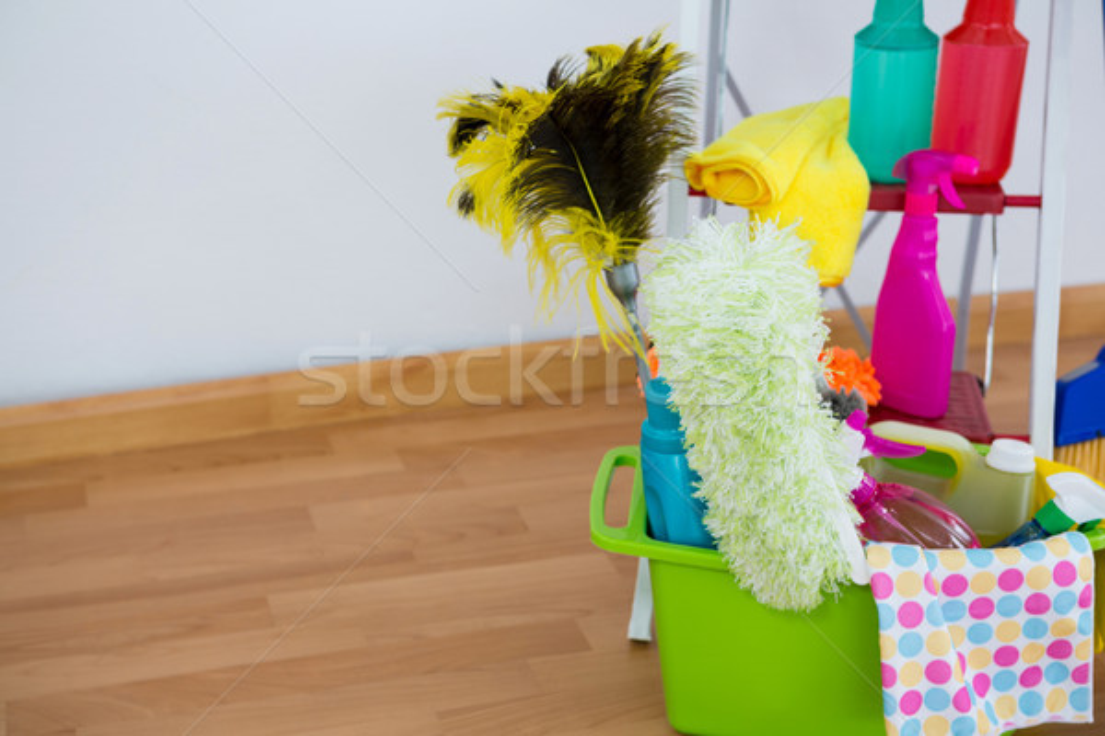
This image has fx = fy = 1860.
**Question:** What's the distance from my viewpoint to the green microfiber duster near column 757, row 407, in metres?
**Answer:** roughly 1.60 m

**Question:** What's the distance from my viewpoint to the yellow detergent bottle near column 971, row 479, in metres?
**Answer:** roughly 1.83 m

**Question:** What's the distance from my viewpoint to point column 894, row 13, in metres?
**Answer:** roughly 1.90 m

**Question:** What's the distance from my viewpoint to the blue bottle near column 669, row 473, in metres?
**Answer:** roughly 1.71 m

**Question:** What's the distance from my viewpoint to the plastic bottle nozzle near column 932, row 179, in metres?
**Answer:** roughly 1.85 m

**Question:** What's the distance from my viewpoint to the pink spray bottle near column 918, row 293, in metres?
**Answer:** roughly 1.90 m

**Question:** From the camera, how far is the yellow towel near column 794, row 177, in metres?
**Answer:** roughly 1.82 m

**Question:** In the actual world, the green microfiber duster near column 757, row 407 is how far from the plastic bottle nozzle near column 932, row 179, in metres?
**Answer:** roughly 0.39 m

